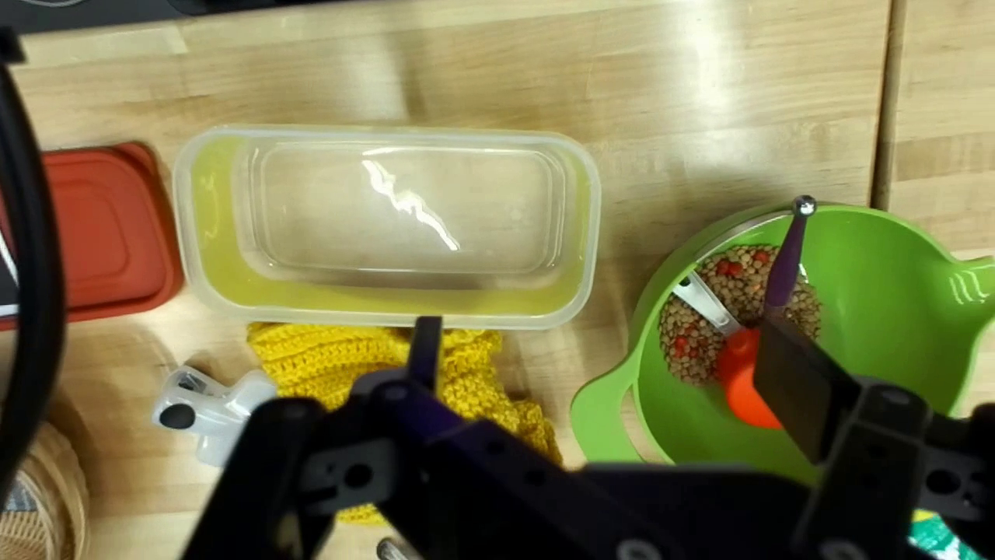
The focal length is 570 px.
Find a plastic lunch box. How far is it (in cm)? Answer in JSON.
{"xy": [381, 299], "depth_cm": 38.1}
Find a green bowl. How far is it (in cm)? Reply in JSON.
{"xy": [878, 311], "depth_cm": 37.0}
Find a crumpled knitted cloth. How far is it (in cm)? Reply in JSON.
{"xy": [311, 358], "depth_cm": 39.7}
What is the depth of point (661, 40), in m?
0.354
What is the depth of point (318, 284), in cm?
39.9
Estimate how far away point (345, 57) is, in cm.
36.0
